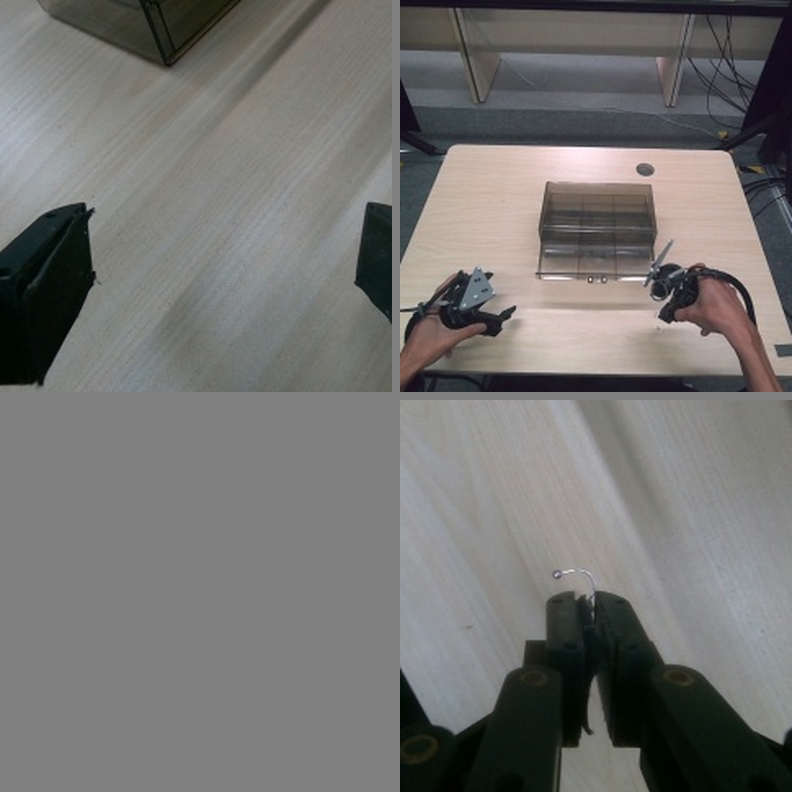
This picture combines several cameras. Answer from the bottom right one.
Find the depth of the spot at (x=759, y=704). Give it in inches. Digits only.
6
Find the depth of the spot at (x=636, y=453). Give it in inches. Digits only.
6
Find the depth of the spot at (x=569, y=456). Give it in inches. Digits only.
6
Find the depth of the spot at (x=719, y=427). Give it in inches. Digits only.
6
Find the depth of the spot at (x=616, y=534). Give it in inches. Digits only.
6
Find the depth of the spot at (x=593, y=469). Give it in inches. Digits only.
6
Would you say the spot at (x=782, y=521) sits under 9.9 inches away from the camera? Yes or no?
Yes
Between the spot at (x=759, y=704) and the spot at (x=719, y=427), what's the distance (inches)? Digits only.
5
